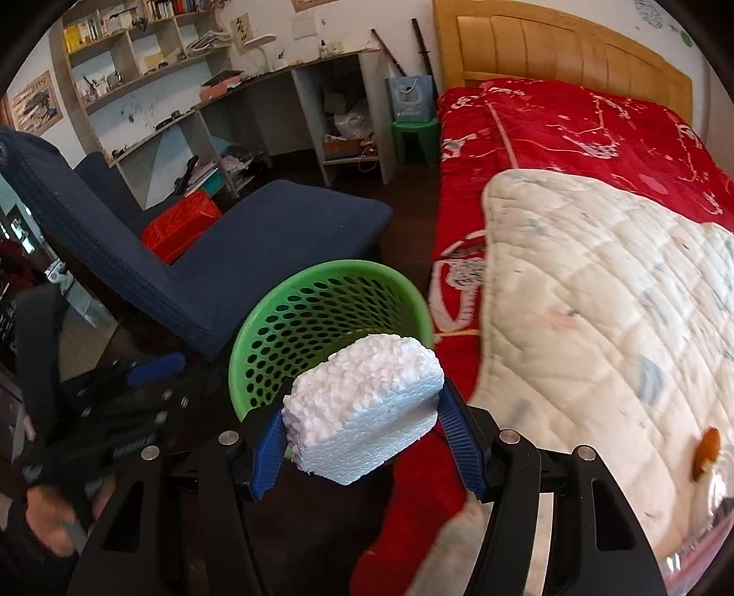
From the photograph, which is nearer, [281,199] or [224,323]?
[224,323]

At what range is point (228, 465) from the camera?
6.1cm

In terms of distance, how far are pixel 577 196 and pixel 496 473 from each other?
16.10 inches

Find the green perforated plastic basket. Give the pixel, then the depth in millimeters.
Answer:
(294,321), 443 millimeters

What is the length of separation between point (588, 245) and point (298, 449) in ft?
1.08

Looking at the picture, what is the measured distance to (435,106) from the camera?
1.26 m

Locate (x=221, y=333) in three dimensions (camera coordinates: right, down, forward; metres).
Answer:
(-0.220, 0.032, 0.389)

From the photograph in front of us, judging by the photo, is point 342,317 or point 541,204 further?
point 342,317

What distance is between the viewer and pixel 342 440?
93mm

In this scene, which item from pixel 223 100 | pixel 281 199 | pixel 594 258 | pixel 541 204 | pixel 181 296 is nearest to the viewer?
pixel 594 258

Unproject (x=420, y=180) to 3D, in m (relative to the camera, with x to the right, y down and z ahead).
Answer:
(0.294, -0.706, 1.384)

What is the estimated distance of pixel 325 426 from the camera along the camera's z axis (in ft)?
0.29

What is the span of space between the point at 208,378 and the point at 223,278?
34.4cm

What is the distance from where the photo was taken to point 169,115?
3.867 ft

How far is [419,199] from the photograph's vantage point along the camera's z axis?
1275 mm

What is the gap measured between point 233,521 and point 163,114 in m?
2.17

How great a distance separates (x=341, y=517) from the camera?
0.56m

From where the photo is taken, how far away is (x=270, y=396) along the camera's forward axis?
392mm
